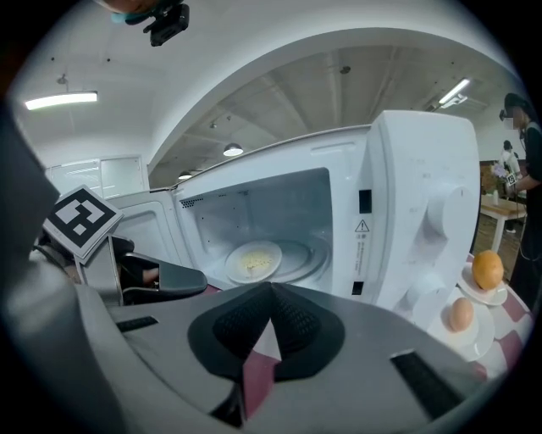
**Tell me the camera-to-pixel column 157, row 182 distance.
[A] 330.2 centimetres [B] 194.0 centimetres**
A

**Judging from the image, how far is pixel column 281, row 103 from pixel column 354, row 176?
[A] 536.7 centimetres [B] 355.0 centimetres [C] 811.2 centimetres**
B

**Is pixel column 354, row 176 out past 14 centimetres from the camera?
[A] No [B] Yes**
A

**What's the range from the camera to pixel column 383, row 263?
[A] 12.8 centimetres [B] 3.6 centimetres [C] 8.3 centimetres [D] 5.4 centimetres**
C

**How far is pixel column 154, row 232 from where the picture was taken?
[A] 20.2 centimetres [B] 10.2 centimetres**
A

